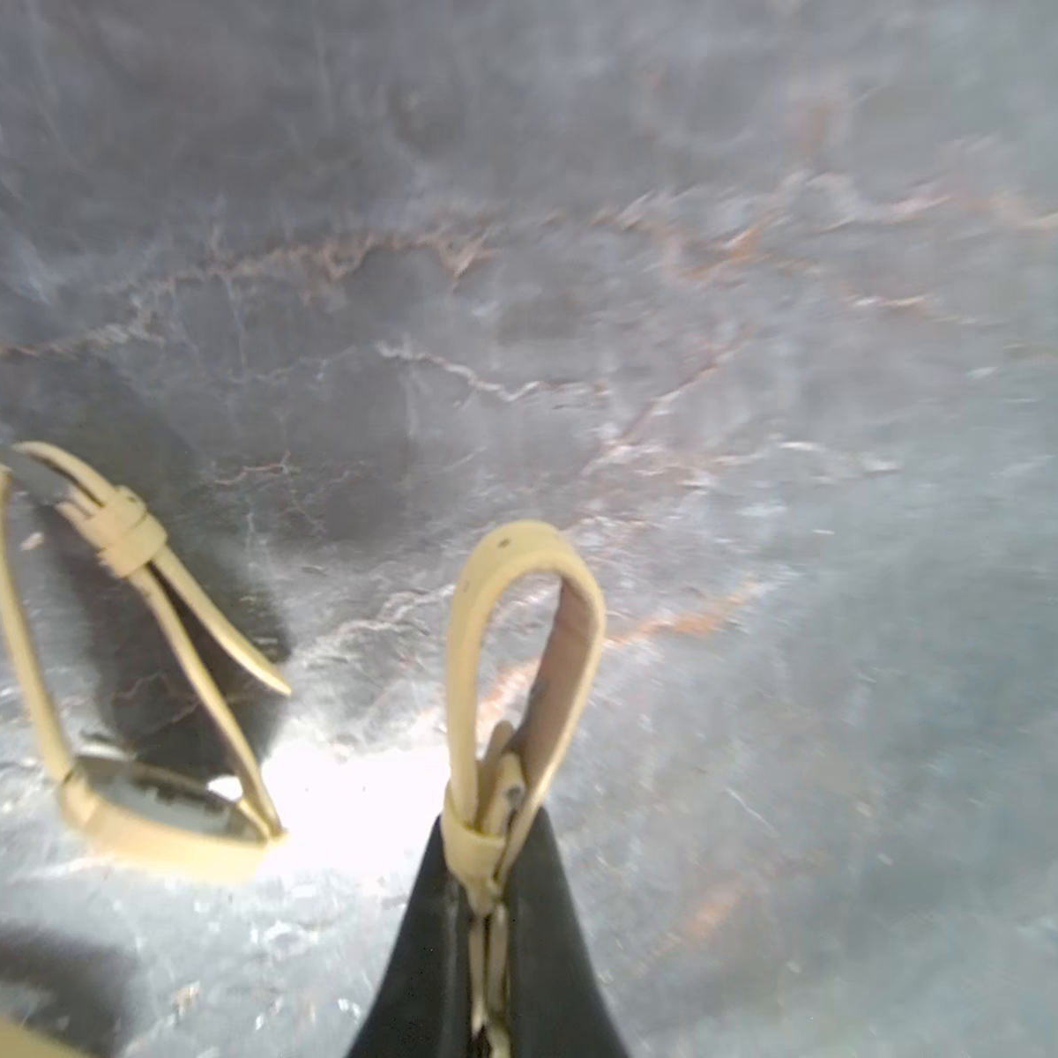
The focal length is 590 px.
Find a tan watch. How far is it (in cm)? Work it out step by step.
Pixel: (149, 817)
Opposite edges: (80, 460), (216, 881)
Span in pixels = √((216 − 80)² + (881 − 460)²) = 442 px
Physical span ≈ 6.8 cm
Depth = focal length × physical span / span in pixels = 590 × 6.8 / 442 = 9.1 cm
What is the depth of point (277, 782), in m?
0.133
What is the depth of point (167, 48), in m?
0.096
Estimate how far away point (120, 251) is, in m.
0.101
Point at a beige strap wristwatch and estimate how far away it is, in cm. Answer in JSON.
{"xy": [495, 791], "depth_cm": 7.9}
